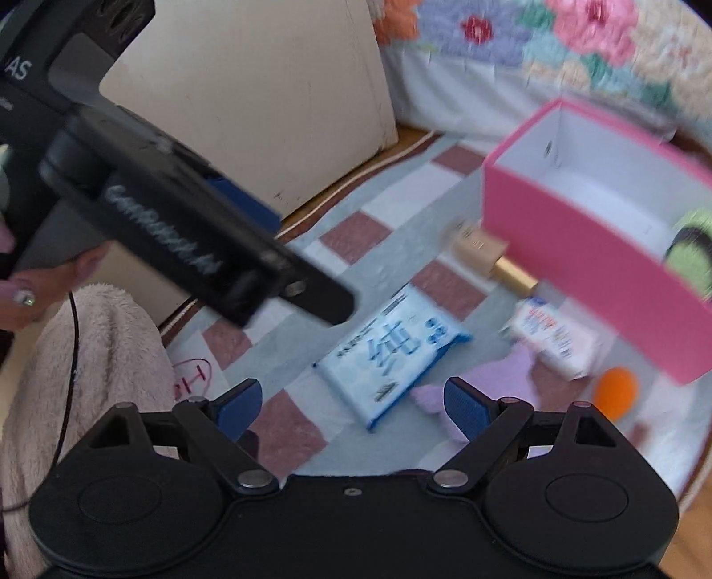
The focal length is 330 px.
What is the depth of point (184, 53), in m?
0.226
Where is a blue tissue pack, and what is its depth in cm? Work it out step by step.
Position in the image: (392, 351)
Opposite edges: (342, 397), (439, 309)
Apparent size = √((439 − 342)² + (397 − 309)²) = 131 px
Actual size ≈ 11.3 cm
Distance = focal length × actual size / apparent size = 330 × 11.3 / 131 = 28.5 cm
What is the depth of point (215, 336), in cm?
36.2
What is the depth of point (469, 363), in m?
0.278
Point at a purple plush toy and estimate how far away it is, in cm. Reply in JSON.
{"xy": [503, 379], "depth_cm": 22.9}
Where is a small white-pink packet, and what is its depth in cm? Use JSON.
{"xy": [554, 338], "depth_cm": 24.6}
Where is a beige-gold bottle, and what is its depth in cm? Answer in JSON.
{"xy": [494, 263], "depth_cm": 29.7}
